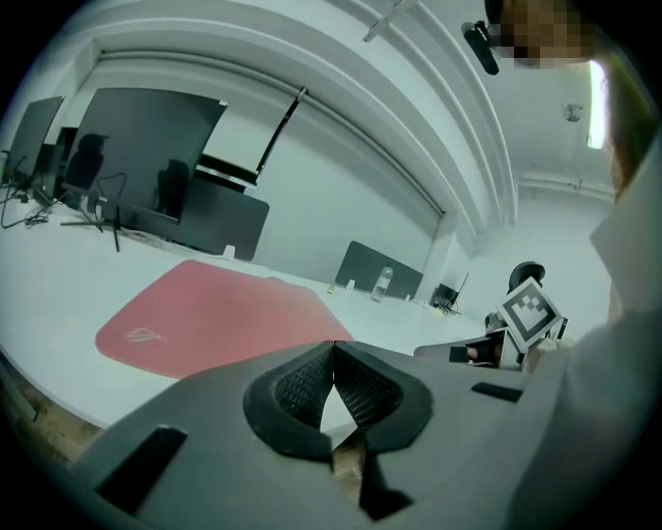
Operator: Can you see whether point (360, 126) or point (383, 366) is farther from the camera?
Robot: Point (360, 126)
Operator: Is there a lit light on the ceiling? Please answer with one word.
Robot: Yes
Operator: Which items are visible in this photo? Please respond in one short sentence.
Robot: The photo shows monitors, a white table, a mat, a clear bottle, cables, a person with a blurred face, and a gripper.
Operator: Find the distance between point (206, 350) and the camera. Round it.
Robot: 16 centimeters
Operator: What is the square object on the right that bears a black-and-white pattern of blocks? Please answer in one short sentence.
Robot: It is a fiducial marker.
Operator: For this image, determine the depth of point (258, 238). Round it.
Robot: 57 centimeters
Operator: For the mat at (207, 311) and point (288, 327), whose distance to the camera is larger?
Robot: Point (288, 327)
